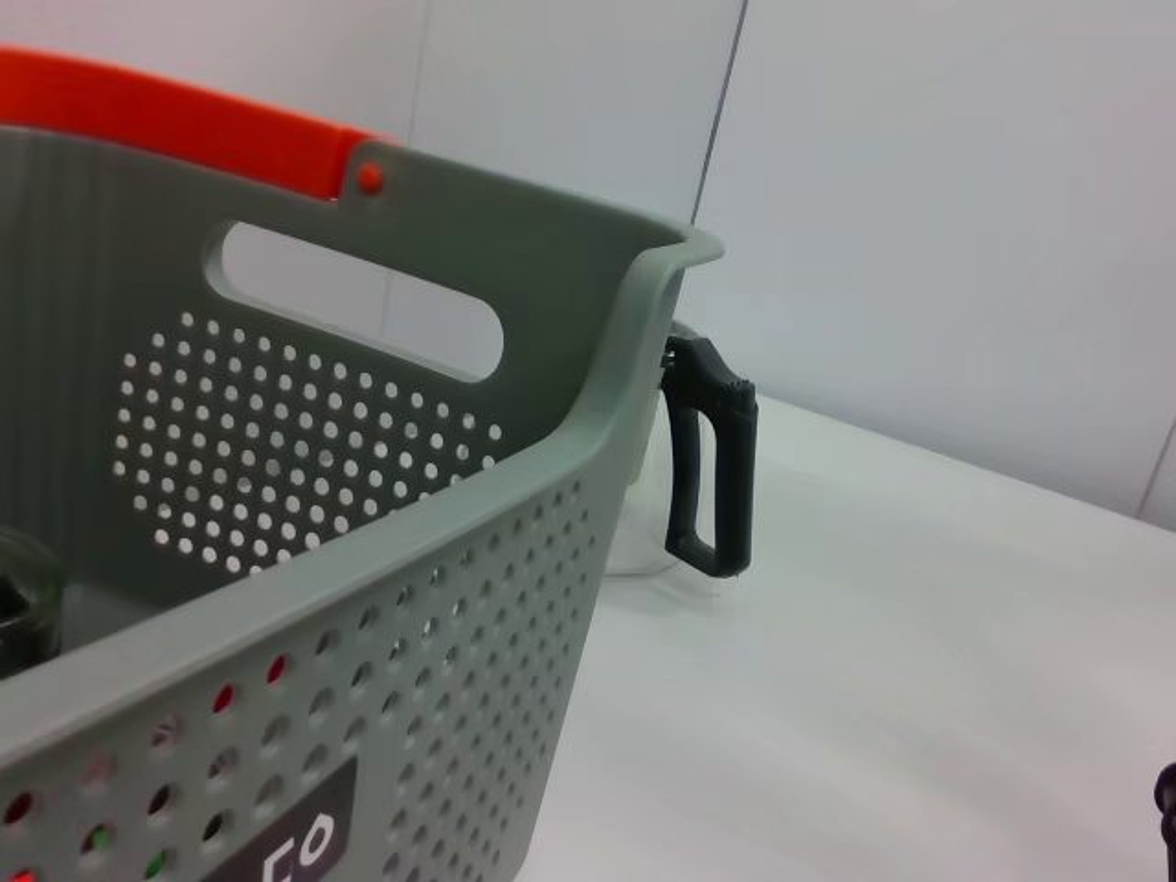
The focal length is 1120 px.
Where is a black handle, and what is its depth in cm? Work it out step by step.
Position in the image: (701, 381)
Edge pixels: (709, 342), (709, 574)
Apparent size = 574 - 342 = 232 px
True size: about 10.5 cm
Depth = focal length * true size / apparent size = 1120 * 10.5 / 232 = 50.7 cm
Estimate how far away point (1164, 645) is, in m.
0.59
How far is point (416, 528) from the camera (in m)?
0.17
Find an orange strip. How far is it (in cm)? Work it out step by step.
Position in the image: (56, 92)
Edge pixels: (171, 157), (187, 86)
Apparent size = sqrt((187 - 171)^2 + (157 - 86)^2) = 73 px
True size: about 2.4 cm
Depth = focal length * true size / apparent size = 1120 * 2.4 / 73 = 36.8 cm
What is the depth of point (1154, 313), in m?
0.79
